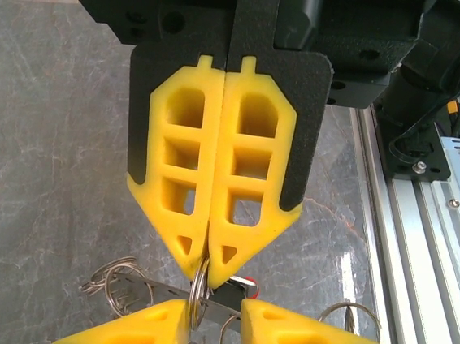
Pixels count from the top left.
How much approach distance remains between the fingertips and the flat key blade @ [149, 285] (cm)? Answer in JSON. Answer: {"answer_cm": 14.8}
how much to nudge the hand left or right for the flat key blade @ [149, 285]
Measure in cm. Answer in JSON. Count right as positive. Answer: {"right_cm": -5.7}
